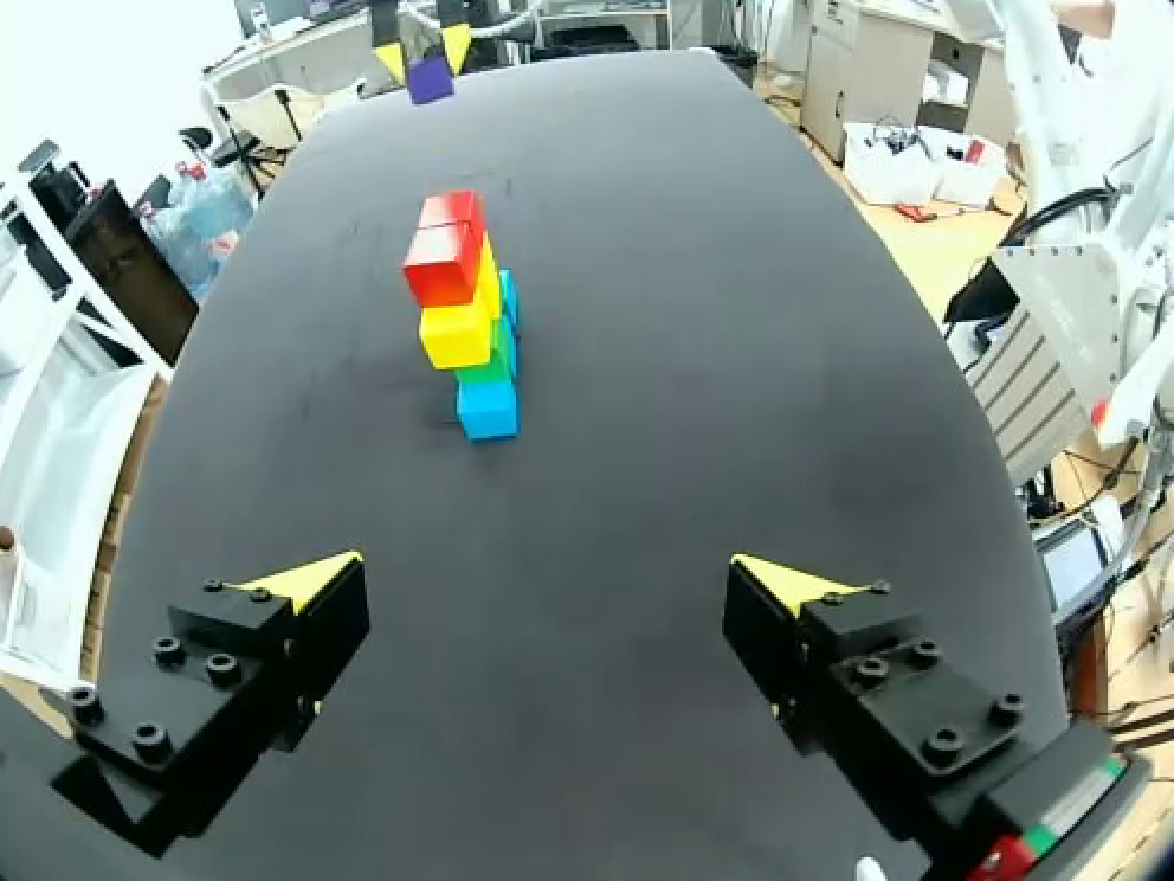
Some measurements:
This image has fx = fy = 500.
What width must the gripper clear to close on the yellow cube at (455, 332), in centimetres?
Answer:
I'd say 3.6cm.
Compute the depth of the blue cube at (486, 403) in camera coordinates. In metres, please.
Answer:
The camera is 0.288m from the blue cube at (486, 403).
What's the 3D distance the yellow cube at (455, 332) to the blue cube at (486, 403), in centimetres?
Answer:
They're about 5.5cm apart.
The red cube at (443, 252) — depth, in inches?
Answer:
9.4in or so.
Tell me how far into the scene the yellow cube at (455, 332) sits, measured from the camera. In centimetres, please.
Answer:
That's 25.0cm.
